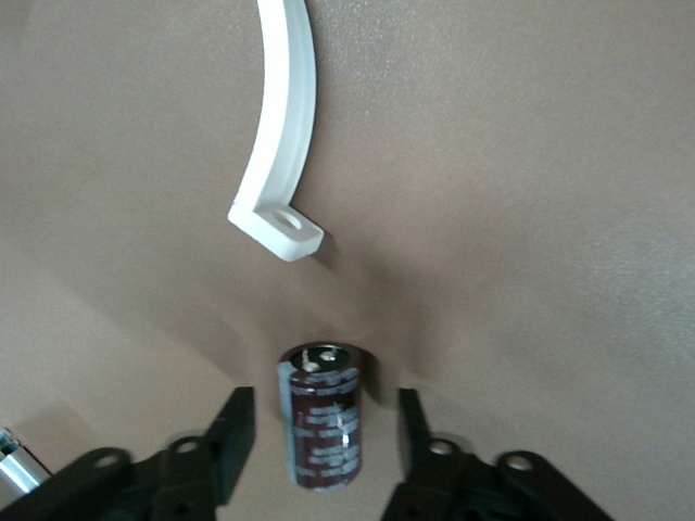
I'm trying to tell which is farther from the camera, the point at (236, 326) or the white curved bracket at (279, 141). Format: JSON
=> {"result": "point at (236, 326)"}
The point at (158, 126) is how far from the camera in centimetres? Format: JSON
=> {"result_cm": 15.5}
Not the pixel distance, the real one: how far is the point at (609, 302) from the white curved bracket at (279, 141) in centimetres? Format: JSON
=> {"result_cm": 12.0}
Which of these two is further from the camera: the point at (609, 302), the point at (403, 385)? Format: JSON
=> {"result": "point at (403, 385)"}
